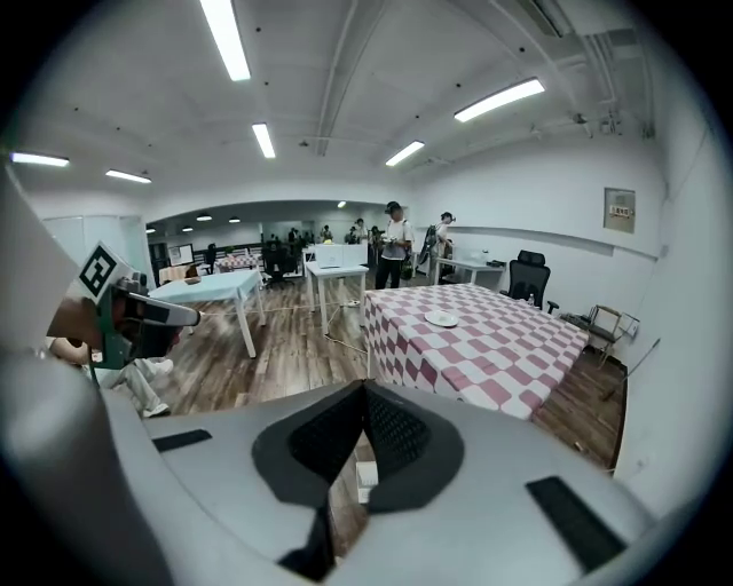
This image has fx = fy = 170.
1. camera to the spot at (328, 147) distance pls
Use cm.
335.4
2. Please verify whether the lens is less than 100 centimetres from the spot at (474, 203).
no
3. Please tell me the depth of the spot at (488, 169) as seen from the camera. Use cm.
244.5
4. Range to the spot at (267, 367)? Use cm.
138.7
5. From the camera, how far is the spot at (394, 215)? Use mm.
2356
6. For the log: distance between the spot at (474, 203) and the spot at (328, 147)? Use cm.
358.5
